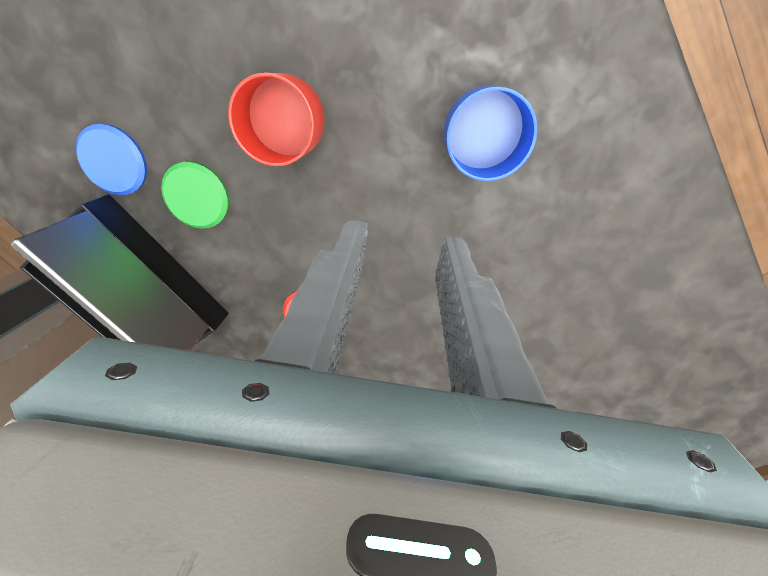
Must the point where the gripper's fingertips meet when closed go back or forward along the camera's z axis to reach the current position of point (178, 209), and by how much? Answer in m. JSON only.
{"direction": "forward", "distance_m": 0.310}

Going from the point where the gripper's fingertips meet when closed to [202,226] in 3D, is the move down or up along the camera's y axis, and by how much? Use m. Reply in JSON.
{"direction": "up", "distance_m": 0.062}

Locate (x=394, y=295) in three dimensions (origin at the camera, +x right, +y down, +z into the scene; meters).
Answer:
(0.015, 0.011, 0.564)

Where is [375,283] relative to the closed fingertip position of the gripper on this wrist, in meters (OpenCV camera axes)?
(-0.021, 0.013, 0.350)

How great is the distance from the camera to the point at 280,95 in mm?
452

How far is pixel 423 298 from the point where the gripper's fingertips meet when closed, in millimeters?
360

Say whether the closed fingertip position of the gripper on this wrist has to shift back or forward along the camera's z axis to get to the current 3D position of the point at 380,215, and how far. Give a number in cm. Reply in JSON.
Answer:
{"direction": "forward", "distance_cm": 30.4}

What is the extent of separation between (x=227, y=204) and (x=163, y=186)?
3.16 inches

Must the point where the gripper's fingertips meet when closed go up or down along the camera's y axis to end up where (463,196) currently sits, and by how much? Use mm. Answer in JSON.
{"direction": "up", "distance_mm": 93}

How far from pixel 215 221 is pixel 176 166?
78mm

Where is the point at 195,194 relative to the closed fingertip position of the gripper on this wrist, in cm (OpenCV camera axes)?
(-24.8, -9.9, 29.9)

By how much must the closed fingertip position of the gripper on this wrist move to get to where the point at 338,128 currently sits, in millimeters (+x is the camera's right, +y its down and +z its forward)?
(-63, -167, 259)

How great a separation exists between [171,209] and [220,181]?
0.079 meters

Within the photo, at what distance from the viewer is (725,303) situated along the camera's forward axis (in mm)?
532

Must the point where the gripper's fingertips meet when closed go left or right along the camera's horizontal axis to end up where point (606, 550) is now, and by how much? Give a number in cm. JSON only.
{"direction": "right", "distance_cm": 2.1}

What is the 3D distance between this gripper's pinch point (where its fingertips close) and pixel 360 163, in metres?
0.308

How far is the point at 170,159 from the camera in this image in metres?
0.498

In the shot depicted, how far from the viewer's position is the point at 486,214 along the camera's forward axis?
19.70 inches

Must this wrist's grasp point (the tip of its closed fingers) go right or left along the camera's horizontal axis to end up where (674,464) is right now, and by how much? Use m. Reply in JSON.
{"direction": "right", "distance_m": 0.043}

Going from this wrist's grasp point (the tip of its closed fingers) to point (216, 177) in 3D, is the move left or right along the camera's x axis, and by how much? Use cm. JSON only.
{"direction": "left", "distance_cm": 21.8}
